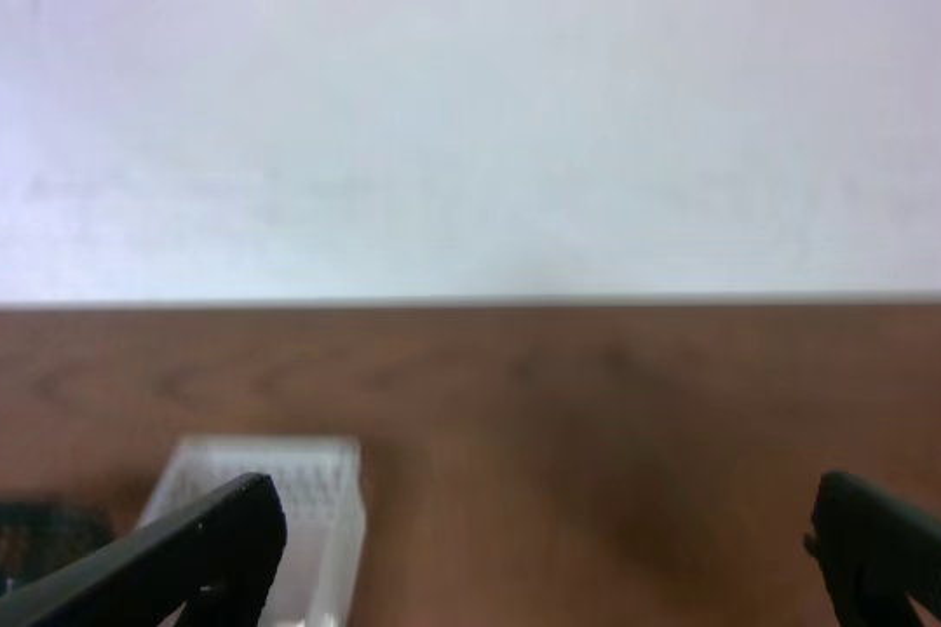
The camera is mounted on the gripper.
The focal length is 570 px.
[request] Does the end effector need a leftward or rightward shift to align with the white basket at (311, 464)? Answer in a sentence.
[reply] Relative to the end effector, the white basket falls on the left.
[request] Advance the TCP 0.11 metres along its approach direction: would it remain short of the white basket? (yes/no)
[reply] yes
